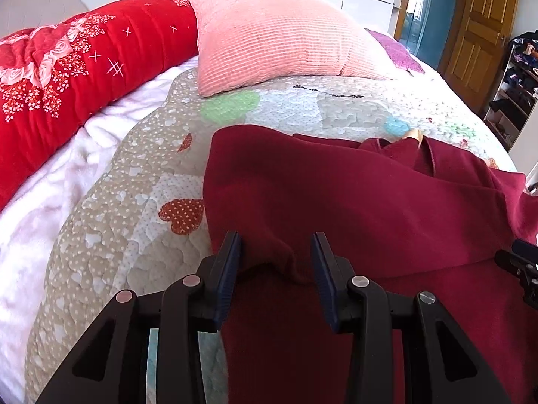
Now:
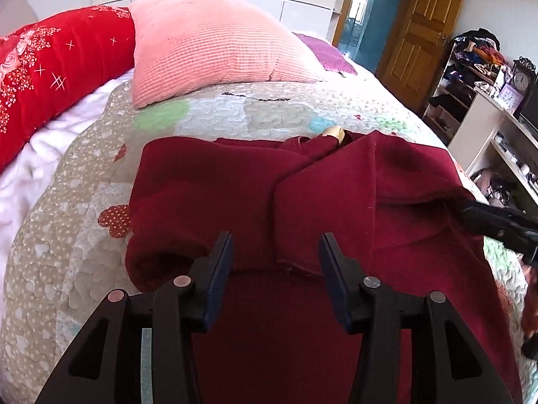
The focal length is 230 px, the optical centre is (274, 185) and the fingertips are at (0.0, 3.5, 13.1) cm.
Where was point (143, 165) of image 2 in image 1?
[213, 156]
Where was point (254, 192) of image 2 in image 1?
[338, 195]
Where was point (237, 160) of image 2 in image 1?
[320, 159]
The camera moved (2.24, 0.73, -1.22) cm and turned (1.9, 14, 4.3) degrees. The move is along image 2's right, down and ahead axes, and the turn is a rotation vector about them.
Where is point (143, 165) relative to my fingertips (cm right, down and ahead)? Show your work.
In image 1: (213, 156)
Lens distortion: too large to triangulate
Depth ≈ 19.0 cm
Right of the camera ≈ -12.2 cm
Down from the camera ≈ -1.8 cm
From the fingertips = (right, down, depth) - fingertips = (-12.2, -1.8, 19.0) - (0.0, 3.5, 13.1) = (-12.2, -5.3, 5.9) cm
Would closing now pinch that exact spot? no
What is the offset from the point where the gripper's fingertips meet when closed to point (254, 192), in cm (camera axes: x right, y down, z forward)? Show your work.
In image 1: (338, 195)
Lens distortion: too large to triangulate
Depth ≈ 20.0 cm
Right of the camera = (x - centre x) · depth / focal length = (254 - 274) · 20.0 / 230 = -1.7 cm
Down from the camera = (y - centre y) · depth / focal length = (192 - 185) · 20.0 / 230 = 0.6 cm
From the fingertips = (right, down, depth) - fingertips = (-1.7, 0.6, 20.0) - (0.0, 3.5, 13.1) = (-1.7, -2.9, 6.9) cm
Would closing now pinch that exact spot? no
